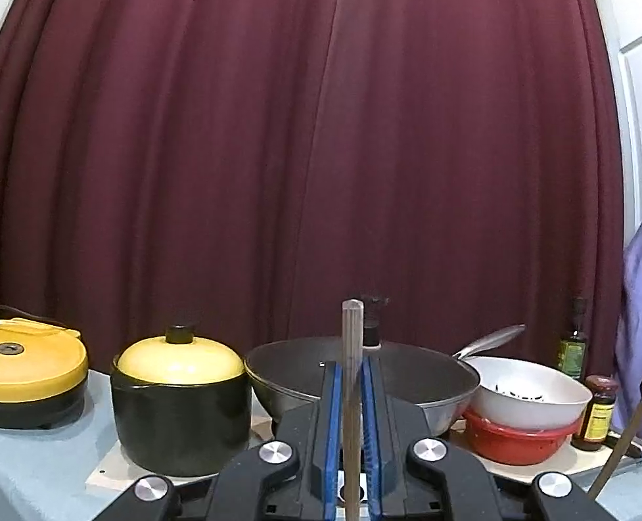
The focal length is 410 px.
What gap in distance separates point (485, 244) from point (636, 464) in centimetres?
61.8

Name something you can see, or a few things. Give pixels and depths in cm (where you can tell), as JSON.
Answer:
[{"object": "single chopstick", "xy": [351, 461]}, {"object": "yellow lid", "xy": [181, 362], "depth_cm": 50.0}, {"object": "dark wok", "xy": [412, 376]}, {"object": "yellow-lidded cooker", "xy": [11, 366], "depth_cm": 46.4}, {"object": "white colander", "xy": [533, 392]}, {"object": "dark red curtain", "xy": [280, 93], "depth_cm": 89.9}]

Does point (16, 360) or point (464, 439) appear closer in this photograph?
point (16, 360)

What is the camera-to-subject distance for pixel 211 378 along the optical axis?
1.629 ft

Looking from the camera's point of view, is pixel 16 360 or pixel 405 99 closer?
pixel 16 360

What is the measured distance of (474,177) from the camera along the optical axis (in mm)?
904

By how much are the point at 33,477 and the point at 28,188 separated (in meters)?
0.722

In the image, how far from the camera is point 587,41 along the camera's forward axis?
30.55 inches

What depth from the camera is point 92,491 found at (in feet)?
1.300

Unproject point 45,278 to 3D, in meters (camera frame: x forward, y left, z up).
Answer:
(0.828, 0.685, -0.040)

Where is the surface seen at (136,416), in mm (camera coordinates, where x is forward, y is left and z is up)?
(467, 249, -205)

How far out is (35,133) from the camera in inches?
31.20

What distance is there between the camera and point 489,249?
3.037ft

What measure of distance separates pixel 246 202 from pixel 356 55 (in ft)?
1.403

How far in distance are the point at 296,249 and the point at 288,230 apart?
52mm

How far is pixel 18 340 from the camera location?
1.826ft

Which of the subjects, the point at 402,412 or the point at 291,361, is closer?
the point at 402,412

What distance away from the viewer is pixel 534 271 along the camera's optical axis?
93.4cm
